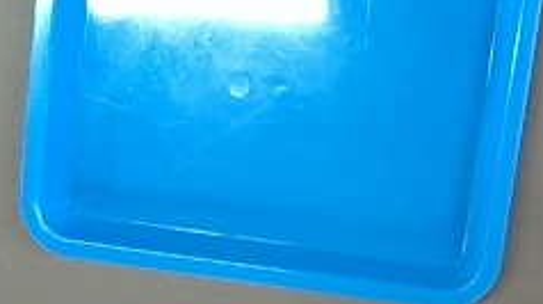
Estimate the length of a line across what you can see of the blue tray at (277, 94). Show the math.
Actual span ~ 33.4 cm
Opposite edges: (33, 52), (524, 118)
Apparent span = sqrt((524 - 33)**2 + (118 - 52)**2) = 495 px
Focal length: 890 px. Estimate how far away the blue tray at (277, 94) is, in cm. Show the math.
Distance = focal length * actual span / apparent span = 890 * 33.4 / 495 = 60.1 cm
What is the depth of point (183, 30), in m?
0.612
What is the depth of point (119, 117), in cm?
62.2
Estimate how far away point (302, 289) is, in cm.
61.5
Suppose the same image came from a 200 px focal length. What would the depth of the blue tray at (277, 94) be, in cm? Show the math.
Distance = focal length * actual span / apparent span = 200 * 33.4 / 495 = 13.5 cm
